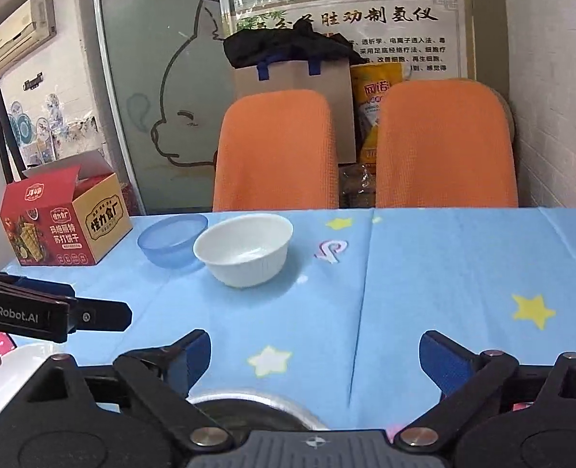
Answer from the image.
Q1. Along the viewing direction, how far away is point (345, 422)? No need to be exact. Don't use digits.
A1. Twenty-two centimetres

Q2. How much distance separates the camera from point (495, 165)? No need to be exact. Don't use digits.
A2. Seventy-nine centimetres

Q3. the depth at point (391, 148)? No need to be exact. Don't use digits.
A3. Eighty-seven centimetres

